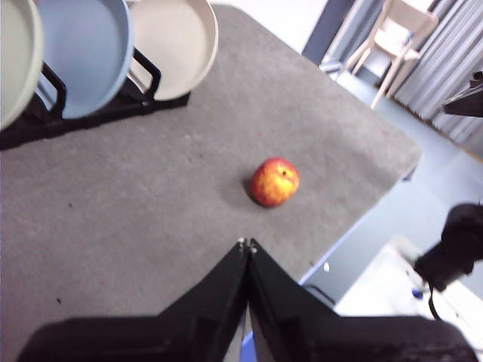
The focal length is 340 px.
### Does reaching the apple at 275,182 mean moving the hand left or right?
right

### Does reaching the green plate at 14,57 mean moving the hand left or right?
left

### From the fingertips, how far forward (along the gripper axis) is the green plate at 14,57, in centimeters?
31.4 centimeters

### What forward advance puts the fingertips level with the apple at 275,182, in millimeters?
363 millimeters

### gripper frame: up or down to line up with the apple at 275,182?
down

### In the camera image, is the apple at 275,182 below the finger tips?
no

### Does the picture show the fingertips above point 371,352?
yes

